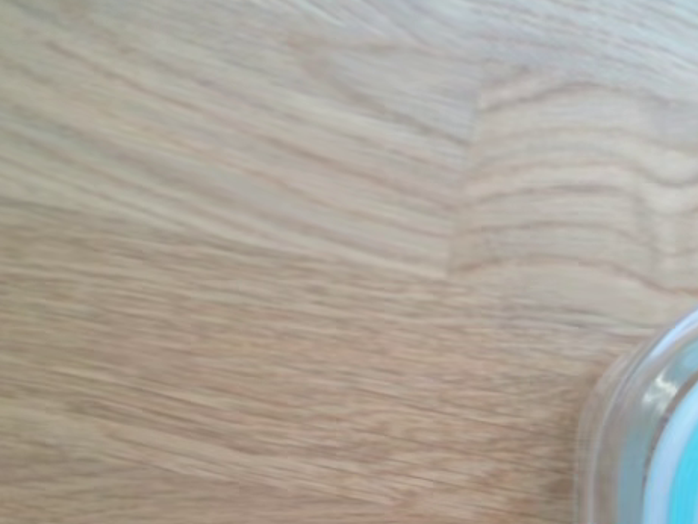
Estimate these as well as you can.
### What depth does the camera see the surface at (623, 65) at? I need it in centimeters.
20.4 centimeters.

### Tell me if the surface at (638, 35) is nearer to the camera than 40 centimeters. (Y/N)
Y

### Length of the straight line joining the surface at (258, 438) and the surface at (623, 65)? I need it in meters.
Estimated: 0.116 meters.

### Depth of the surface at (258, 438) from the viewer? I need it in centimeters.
Around 19.6 centimeters.

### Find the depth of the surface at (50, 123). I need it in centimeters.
It's roughly 19.4 centimeters from the lens.

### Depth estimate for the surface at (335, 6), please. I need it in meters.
That's 0.199 meters.

